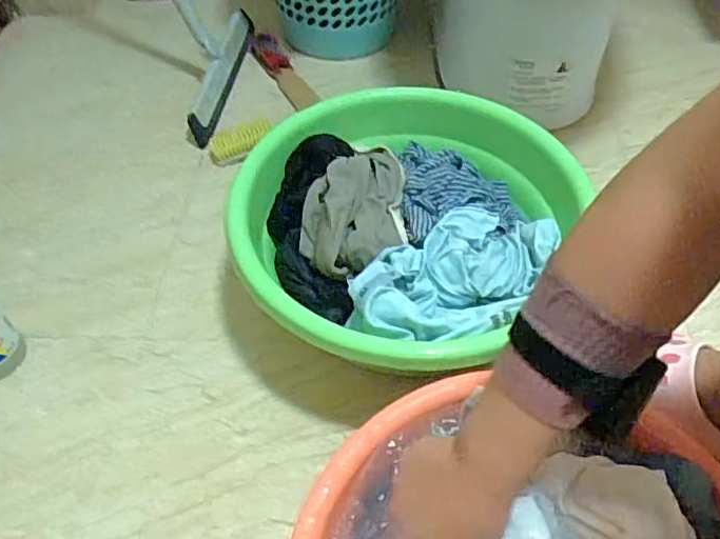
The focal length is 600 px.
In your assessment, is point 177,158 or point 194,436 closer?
point 194,436

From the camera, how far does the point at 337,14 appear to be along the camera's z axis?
34.69 inches

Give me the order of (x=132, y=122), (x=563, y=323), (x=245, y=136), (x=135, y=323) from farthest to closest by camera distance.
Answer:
1. (x=132, y=122)
2. (x=245, y=136)
3. (x=135, y=323)
4. (x=563, y=323)

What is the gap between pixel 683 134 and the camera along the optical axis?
1.015ft

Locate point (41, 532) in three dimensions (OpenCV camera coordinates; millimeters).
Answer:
(-273, 226, 528)

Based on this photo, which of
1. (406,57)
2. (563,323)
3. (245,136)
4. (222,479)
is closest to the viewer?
(563,323)

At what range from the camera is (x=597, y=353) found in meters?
0.34

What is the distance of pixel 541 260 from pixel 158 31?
0.77 metres

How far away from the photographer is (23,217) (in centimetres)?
75.7

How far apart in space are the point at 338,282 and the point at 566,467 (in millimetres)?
273

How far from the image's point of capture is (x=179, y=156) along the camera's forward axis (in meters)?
0.82

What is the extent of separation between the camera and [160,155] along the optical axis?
0.83m

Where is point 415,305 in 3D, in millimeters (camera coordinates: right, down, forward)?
(52, 34, 557)

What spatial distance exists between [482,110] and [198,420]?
1.487 ft

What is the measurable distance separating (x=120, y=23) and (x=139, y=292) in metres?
0.57

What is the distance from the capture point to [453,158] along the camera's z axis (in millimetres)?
654

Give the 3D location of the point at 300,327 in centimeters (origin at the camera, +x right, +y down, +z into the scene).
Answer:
(-5.0, 4.9, 51.0)

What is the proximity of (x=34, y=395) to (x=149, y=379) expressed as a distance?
4.26 inches

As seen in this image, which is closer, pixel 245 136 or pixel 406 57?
pixel 245 136

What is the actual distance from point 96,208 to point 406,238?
16.40 inches

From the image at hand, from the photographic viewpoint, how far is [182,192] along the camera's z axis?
0.78 metres

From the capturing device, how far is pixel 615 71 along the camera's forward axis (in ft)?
2.92

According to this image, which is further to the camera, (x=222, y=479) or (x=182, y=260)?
(x=182, y=260)
